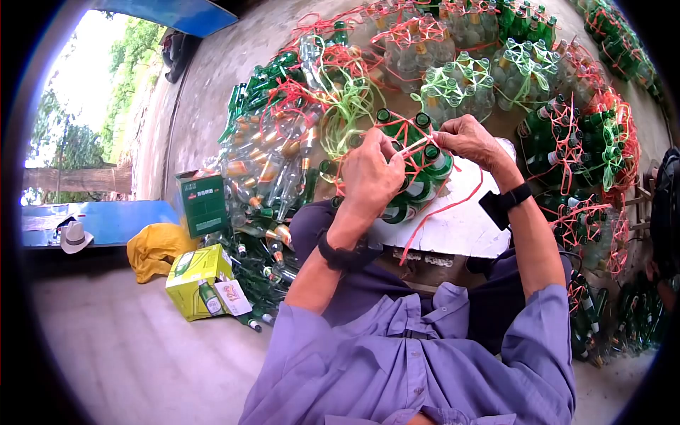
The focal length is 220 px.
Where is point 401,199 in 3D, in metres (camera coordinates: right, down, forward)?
(0.094, -0.026, 0.431)

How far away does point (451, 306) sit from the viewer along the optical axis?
40.2 cm

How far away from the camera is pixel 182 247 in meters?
1.086

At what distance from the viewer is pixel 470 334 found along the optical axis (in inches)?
13.84

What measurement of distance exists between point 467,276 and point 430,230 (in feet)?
0.992

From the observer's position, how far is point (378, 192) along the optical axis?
0.904 ft

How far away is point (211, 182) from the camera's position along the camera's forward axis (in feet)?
2.703

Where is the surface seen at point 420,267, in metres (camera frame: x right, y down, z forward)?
(0.253, 0.212, 0.795)

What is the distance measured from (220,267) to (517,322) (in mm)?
1000

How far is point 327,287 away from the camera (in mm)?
322

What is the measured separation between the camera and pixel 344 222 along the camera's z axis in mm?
296

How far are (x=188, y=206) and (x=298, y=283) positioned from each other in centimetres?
77.6

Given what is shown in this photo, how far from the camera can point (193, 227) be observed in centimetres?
78.2

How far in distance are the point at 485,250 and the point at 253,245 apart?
39.64 inches

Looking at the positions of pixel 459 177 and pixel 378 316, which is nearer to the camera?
pixel 378 316

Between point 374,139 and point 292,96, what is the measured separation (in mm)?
741

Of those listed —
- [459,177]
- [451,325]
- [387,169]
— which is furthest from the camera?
[459,177]

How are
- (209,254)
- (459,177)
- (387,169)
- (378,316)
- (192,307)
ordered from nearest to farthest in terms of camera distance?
(387,169)
(378,316)
(459,177)
(192,307)
(209,254)

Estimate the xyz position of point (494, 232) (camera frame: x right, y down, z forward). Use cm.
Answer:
(37.9, 5.4, 50.3)

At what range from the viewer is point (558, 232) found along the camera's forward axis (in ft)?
1.298

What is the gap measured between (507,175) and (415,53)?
1.891 feet

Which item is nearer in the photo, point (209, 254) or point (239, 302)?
point (239, 302)
